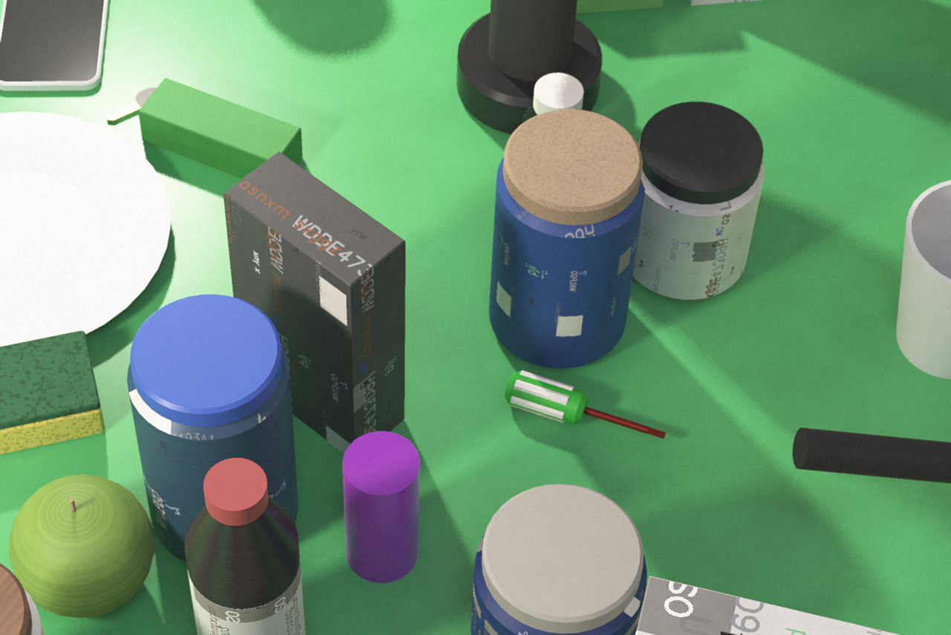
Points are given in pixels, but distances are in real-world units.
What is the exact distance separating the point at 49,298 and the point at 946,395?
1.791 feet

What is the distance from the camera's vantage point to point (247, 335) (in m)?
1.047

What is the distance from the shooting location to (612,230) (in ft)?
3.714

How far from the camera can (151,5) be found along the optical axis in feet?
4.631

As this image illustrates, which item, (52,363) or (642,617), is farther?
(52,363)

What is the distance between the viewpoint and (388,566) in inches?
44.14

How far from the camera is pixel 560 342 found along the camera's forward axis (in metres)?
1.202

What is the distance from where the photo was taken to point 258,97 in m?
1.360

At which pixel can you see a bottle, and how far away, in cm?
(244, 557), 98.3 cm

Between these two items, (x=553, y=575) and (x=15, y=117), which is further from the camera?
(x=15, y=117)

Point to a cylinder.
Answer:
(381, 506)

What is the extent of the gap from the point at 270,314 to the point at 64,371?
133 mm

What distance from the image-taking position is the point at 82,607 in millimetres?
1078

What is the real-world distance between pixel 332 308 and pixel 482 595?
0.562 feet

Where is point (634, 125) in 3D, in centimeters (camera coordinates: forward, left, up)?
(135.6, -10.6, 12.8)

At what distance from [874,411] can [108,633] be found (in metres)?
0.464

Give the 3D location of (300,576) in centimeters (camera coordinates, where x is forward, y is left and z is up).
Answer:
(103.2, 8.8, -13.1)

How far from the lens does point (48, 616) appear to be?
43.87 inches

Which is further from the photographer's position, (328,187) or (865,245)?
(865,245)
